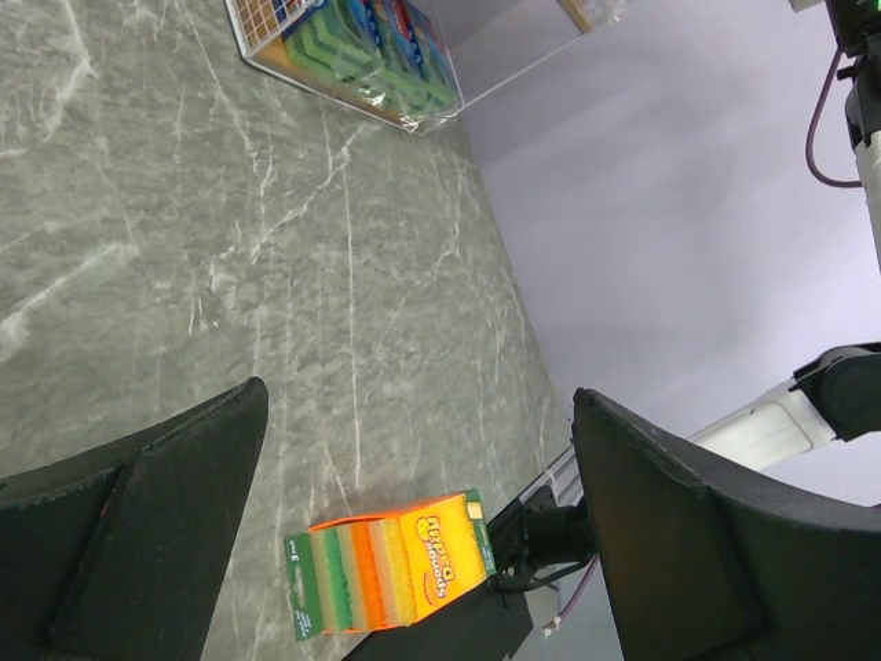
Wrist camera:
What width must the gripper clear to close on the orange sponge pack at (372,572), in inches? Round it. about 3 inches
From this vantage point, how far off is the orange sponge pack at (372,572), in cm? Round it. about 37 centimeters
